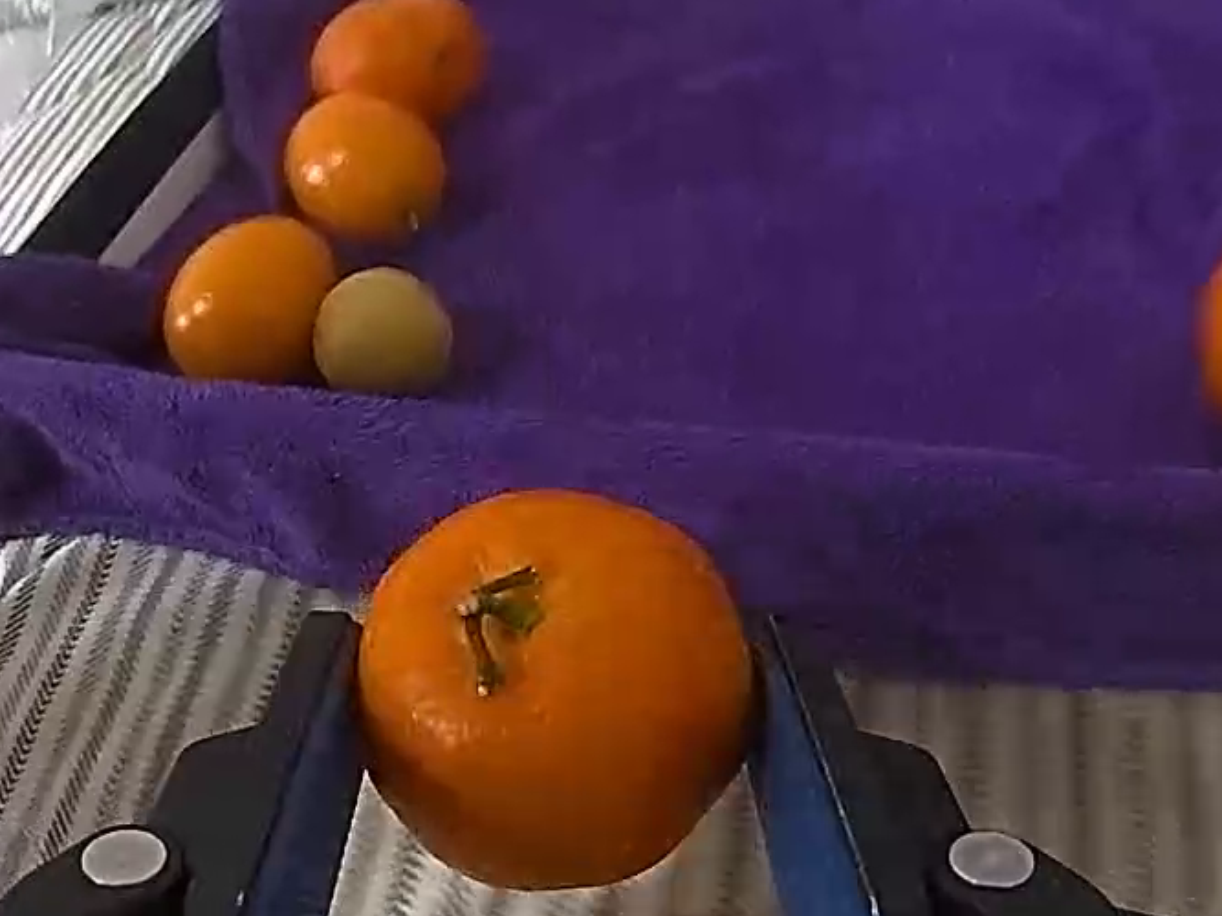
In a selfie-style mirrored version of this photo, is the purple towel at pixel [856, 163] on the left side? yes
If the camera swivels sideways, in which direction, right or left, is the purple towel at pixel [856, 163] lost before it is ever centred? left
